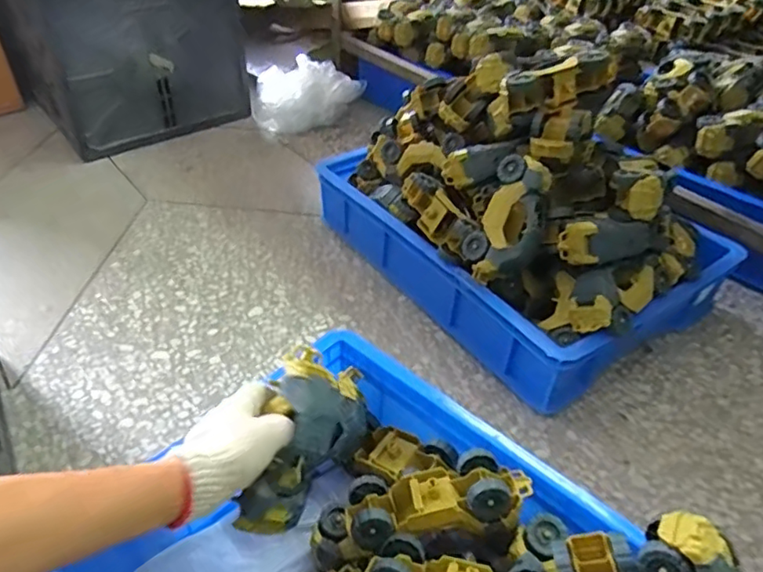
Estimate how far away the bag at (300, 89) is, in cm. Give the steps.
Edges: (258, 125), (364, 82)
Actual size: about 27.1 cm
Apparent size = sqrt((364 - 258)^2 + (125 - 82)^2) = 114 px
Focal length: about 590 px
Distance from the camera = focal length * actual size / apparent size = 590 * 27.1 / 114 = 140.3 cm
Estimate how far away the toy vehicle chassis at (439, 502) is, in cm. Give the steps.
Edges: (348, 508), (524, 500)
Actual size: about 16.6 cm
Apparent size = sqrt((524 - 348)^2 + (508 - 500)^2) = 176 px
Distance from the camera = focal length * actual size / apparent size = 590 * 16.6 / 176 = 55.6 cm
